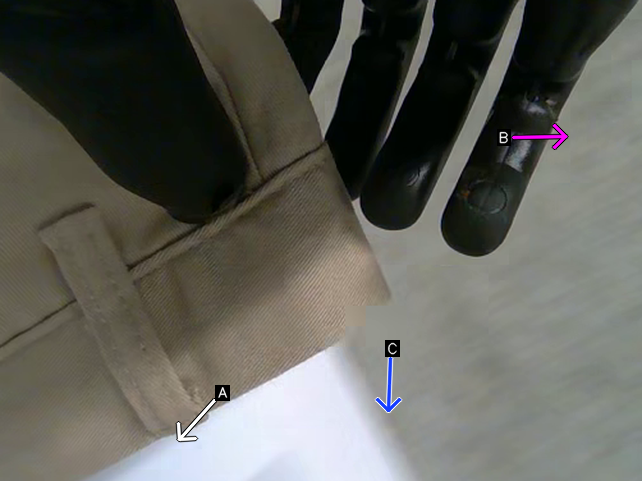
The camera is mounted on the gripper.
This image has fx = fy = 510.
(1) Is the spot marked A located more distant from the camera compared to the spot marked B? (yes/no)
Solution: no
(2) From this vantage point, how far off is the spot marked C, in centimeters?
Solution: 61.8 centimetres
